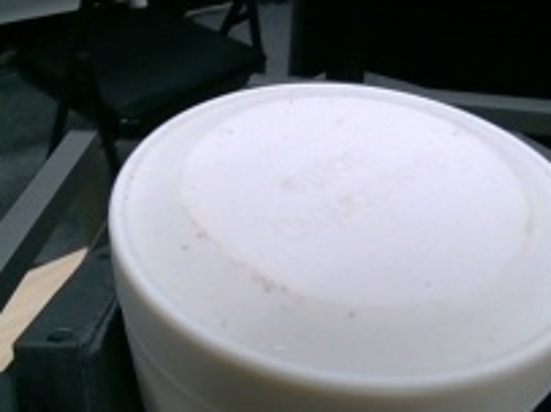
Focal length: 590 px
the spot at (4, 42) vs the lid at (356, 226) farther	The spot at (4, 42).
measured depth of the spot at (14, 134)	199 cm.
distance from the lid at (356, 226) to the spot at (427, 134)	2 cm.
